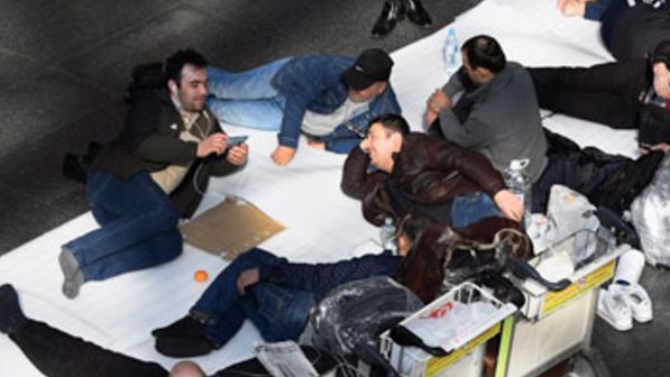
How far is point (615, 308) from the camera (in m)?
10.102
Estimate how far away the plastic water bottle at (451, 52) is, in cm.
1203.1
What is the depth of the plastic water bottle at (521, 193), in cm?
1028.9
